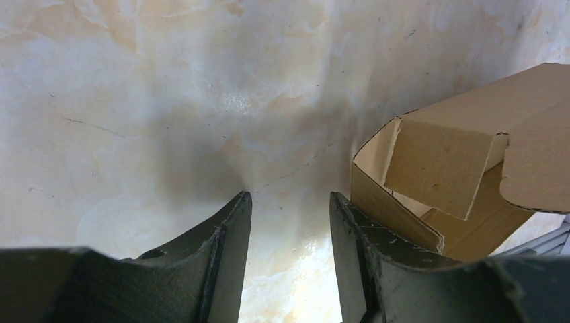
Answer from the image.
<question>left or right to line up w/ the box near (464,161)?</question>
<answer>For the box, it's right.</answer>
<question>Estimate the distance from the camera to the box. (in centimetres)</question>
<answer>Roughly 12.4 cm.</answer>
